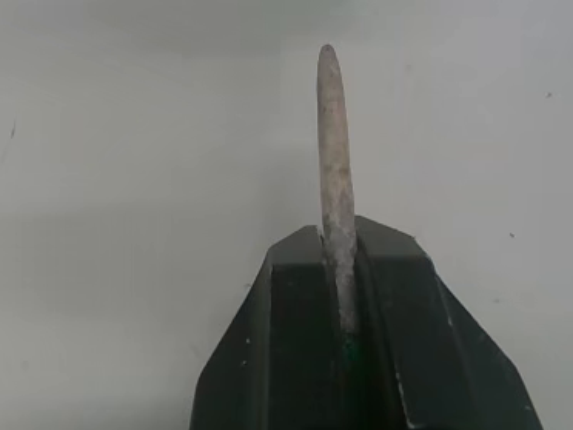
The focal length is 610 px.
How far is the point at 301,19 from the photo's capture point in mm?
146

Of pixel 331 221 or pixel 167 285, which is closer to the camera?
pixel 331 221

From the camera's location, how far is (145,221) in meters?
0.122

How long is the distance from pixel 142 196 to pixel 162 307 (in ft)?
0.080

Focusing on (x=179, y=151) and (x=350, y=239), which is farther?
(x=179, y=151)

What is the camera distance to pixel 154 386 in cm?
10.9

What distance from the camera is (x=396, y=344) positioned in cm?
6.5

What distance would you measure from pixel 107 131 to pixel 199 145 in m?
0.021

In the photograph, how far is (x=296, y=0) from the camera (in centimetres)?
14.9

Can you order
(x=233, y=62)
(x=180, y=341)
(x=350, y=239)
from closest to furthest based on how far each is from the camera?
(x=350, y=239)
(x=180, y=341)
(x=233, y=62)

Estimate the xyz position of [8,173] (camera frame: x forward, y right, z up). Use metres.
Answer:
(0.128, -0.059, 0.009)

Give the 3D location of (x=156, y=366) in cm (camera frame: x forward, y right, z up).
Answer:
(11.0, -2.3, -2.7)

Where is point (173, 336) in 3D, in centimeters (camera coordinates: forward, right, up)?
(11.2, -2.1, -2.2)

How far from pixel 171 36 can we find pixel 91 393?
3.27 inches

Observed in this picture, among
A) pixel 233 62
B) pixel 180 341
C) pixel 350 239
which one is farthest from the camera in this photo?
pixel 233 62

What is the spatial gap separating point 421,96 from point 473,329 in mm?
78

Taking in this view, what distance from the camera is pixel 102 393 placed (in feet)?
0.356

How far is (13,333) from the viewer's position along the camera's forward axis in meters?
0.113

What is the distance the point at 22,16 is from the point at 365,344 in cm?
12.6

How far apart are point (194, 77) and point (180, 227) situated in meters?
0.038

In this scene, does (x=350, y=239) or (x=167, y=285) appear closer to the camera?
(x=350, y=239)

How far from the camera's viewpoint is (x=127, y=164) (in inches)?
5.05

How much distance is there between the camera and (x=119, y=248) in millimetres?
120
